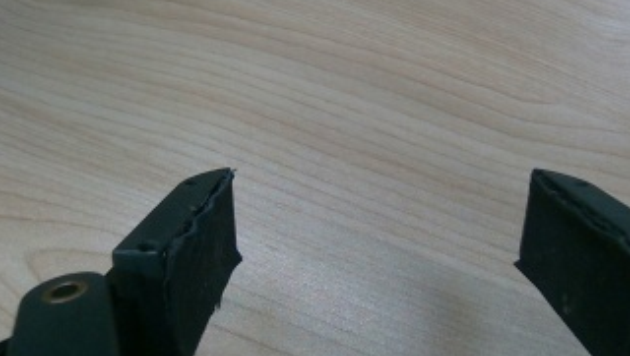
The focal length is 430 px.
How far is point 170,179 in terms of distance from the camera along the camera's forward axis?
0.150m

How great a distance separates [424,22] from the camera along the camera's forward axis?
184mm

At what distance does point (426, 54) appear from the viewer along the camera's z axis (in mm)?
175

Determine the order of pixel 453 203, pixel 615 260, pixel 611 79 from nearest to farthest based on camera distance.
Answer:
1. pixel 615 260
2. pixel 453 203
3. pixel 611 79

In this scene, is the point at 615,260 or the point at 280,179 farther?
the point at 280,179

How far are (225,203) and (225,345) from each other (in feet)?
0.178

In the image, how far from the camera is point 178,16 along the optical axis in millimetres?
189

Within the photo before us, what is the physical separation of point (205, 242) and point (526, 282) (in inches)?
3.92

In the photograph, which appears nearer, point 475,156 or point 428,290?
point 428,290

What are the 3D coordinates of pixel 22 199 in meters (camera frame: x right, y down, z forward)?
(-0.097, 0.007, 0.148)

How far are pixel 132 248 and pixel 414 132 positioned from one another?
114mm

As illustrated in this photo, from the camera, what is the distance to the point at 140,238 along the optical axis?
69mm

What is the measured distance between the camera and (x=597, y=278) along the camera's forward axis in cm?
7.2

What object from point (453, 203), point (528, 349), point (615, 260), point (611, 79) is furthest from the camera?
point (611, 79)

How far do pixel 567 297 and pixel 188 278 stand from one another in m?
0.071

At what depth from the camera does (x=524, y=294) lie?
0.415ft

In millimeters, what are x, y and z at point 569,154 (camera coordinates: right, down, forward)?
(93, -9, 149)

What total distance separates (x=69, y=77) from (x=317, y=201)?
113mm

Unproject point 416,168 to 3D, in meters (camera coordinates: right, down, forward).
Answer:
(0.036, -0.004, 0.149)

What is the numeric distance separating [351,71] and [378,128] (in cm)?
3.0

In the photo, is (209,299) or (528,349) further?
(528,349)

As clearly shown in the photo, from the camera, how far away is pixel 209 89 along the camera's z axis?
0.169 m

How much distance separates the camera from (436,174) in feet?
0.484
